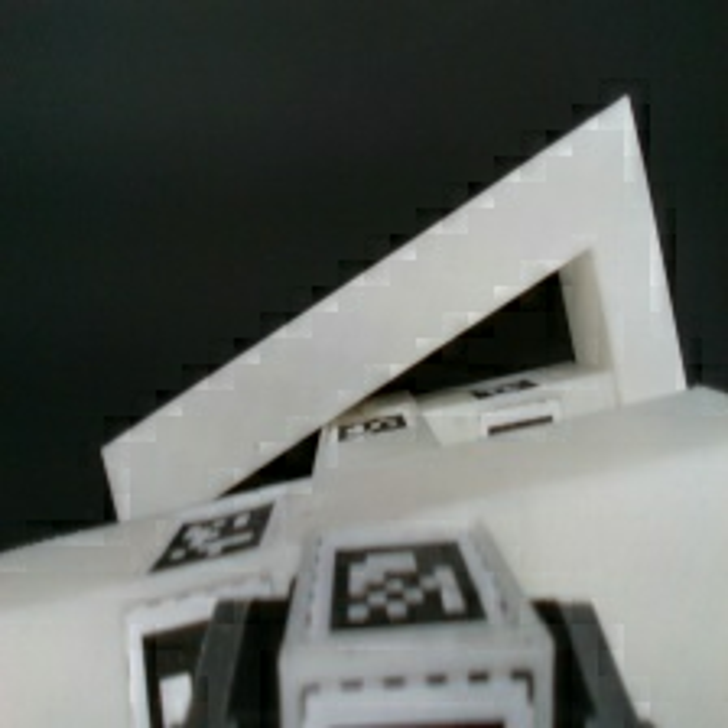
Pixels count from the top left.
Depth-wise, of the surface at (x=30, y=60) and the surface at (x=430, y=472), the nearer is the surface at (x=430, y=472).
The surface at (x=30, y=134) appears at a camera distance of 0.18 metres.
The distance from the camera to the surface at (x=573, y=225) is 0.16 metres.
The distance from the surface at (x=680, y=495) to the surface at (x=310, y=368) is 0.10 metres.
The Euclidean distance from the surface at (x=430, y=472) to the surface at (x=30, y=134) measures 0.16 metres.
